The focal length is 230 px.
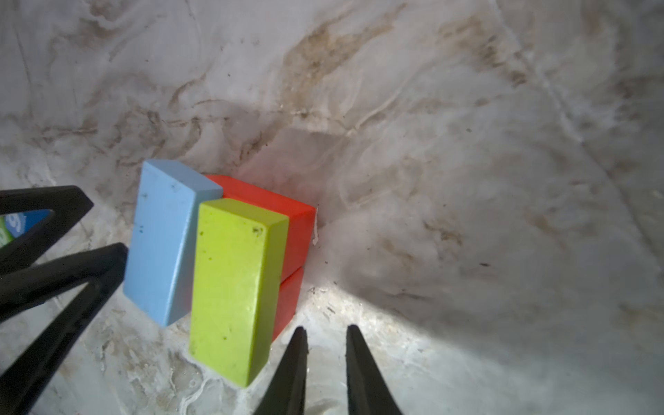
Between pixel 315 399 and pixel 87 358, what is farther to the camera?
pixel 87 358

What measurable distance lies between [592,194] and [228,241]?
125mm

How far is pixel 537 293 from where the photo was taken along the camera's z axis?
0.088 metres

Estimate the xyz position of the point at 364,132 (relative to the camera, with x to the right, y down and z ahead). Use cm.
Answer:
(1.6, -3.0, 10.3)

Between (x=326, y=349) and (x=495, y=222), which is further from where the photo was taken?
(x=326, y=349)

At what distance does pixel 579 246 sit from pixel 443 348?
6.3cm

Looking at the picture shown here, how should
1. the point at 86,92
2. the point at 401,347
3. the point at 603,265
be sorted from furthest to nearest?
the point at 86,92
the point at 401,347
the point at 603,265

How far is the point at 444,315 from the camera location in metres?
0.101

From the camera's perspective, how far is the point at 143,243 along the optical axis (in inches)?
3.75

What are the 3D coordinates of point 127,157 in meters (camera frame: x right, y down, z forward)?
(-0.138, -0.031, 0.161)

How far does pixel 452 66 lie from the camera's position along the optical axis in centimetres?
8.9

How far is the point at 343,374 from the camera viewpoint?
122 mm

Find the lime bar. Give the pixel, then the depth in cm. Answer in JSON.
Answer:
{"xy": [233, 284], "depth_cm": 8.1}

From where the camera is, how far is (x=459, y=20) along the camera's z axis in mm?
86

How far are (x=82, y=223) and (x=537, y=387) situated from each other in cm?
30.5

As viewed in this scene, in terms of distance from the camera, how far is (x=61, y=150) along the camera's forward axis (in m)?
0.188

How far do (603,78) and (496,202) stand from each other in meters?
0.047

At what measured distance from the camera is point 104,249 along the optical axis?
10.1 cm
